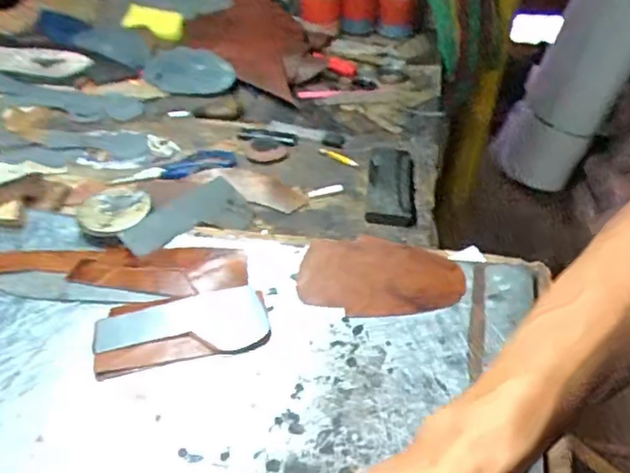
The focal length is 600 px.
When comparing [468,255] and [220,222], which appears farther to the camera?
[220,222]

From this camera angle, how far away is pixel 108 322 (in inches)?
20.81

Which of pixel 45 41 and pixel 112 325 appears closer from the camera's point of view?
pixel 112 325

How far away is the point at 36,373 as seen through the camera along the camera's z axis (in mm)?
491

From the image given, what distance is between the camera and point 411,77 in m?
1.001

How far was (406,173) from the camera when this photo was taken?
74.2 cm

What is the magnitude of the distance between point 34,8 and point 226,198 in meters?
0.759

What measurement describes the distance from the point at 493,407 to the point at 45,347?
383 mm

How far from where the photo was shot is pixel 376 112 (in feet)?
2.967

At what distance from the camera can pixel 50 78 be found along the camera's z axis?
0.906m

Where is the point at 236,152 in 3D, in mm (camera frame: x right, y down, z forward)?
(-102, -110, 777)

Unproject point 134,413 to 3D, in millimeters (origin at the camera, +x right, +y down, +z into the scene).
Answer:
(-139, 137, 460)

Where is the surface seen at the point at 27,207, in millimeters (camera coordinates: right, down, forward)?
(-318, -32, 659)

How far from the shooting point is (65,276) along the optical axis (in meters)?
0.569

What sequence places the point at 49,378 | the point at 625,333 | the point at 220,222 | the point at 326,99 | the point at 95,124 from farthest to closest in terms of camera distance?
the point at 326,99 > the point at 95,124 > the point at 220,222 > the point at 49,378 > the point at 625,333

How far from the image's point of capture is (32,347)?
1.681 feet

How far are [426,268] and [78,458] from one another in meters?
0.331

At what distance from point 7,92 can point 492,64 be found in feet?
3.065

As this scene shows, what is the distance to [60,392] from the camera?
47.6 cm

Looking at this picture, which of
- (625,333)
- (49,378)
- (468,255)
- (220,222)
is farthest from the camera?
(220,222)

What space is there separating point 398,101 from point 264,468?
0.651 meters

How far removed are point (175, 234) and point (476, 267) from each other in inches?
11.94

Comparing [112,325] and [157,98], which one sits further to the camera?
[157,98]
